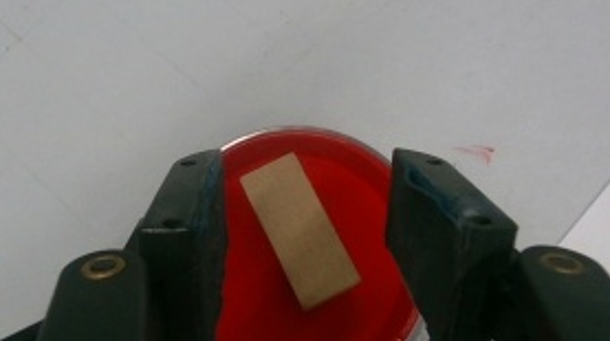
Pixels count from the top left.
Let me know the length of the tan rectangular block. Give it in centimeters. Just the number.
3.5
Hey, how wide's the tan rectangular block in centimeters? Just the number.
1.5
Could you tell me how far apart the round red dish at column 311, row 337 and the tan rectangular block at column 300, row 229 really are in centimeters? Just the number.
3.5
